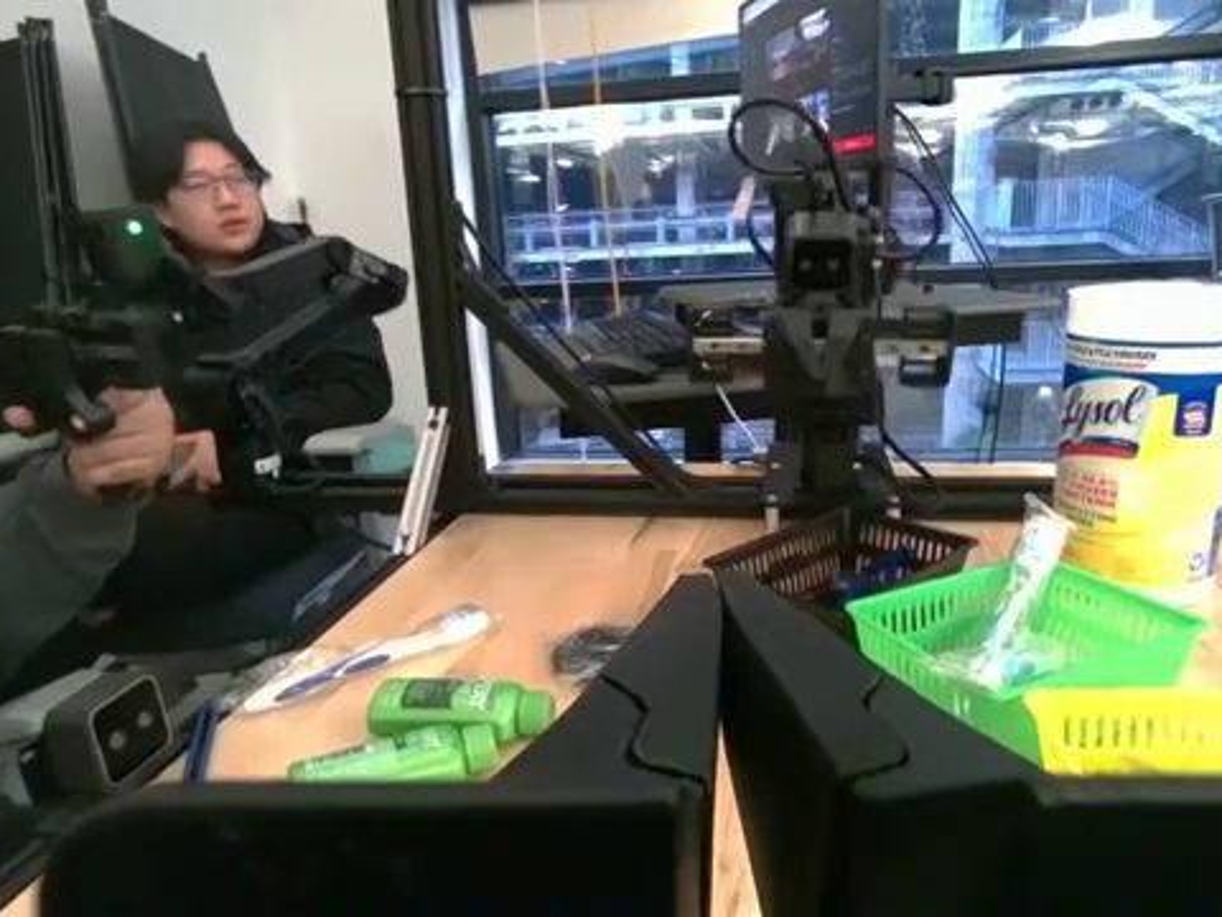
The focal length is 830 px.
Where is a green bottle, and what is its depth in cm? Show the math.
Pixel: (436, 752)
Edge pixels: (303, 760), (496, 750)
Size in pixels = √((496 - 303)² + (760 - 750)²) = 193 px
True size ≈ 9.4 cm
Depth = focal length · true size / size in pixels = 830 · 9.4 / 193 = 40.4 cm
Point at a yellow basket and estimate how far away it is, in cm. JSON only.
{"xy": [1108, 729], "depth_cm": 36.8}
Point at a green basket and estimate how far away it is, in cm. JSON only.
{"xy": [1126, 635], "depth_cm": 46.3}
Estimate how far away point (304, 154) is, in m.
3.125
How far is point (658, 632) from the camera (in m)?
0.085
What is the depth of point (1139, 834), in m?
0.035
